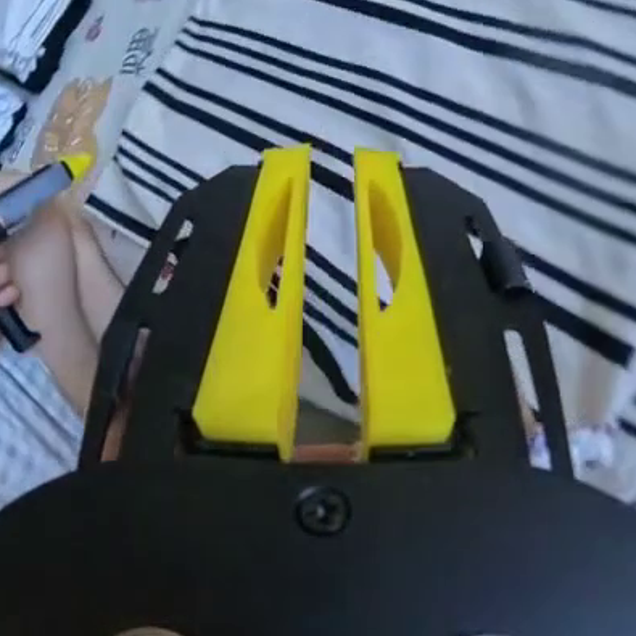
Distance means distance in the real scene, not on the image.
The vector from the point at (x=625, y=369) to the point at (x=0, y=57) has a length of 954 millimetres.
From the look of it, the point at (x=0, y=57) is 589 millimetres from the camera.
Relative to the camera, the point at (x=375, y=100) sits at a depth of 343 millimetres.
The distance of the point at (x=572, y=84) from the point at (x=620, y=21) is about 70 millimetres.
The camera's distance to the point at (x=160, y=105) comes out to 469 millimetres.
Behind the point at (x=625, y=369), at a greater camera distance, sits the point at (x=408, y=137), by 72 millimetres.
